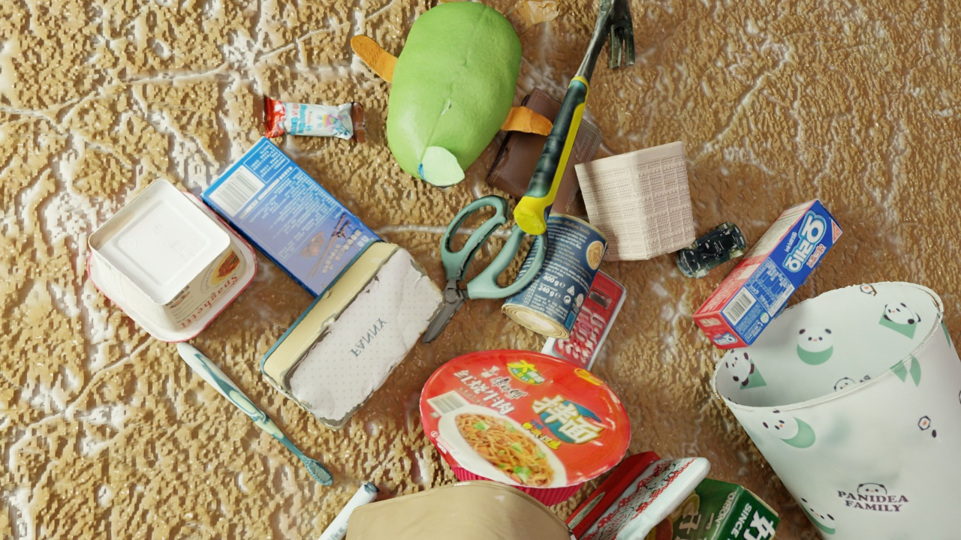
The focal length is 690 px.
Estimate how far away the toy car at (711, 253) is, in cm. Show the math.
Endpoints: (679, 268), (741, 233)
Actual size ≈ 8.3 cm
Size in the image = √((741 − 679)² + (268 − 233)²) = 71 px
Distance = focal length × actual size ÷ size in the image = 690 × 8.3 ÷ 71 = 80.7 cm
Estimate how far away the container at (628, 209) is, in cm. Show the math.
Endpoints: (587, 216), (689, 193)
Actual size ≈ 11.2 cm
Size in the image = √((689 − 587)² + (216 − 193)²) = 105 px
Distance = focal length × actual size ÷ size in the image = 690 × 11.2 ÷ 105 = 73.6 cm
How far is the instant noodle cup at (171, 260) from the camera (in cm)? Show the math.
Endpoints: (117, 211), (219, 314)
Actual size ≈ 12.2 cm
Size in the image = √((219 − 117)² + (314 − 211)²) = 145 px
Distance = focal length × actual size ÷ size in the image = 690 × 12.2 ÷ 145 = 58.1 cm
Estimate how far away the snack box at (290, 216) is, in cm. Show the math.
Endpoints: (231, 165), (346, 265)
Actual size ≈ 14.8 cm
Size in the image = √((346 − 231)² + (265 − 165)²) = 152 px
Distance = focal length × actual size ÷ size in the image = 690 × 14.8 ÷ 152 = 67.2 cm
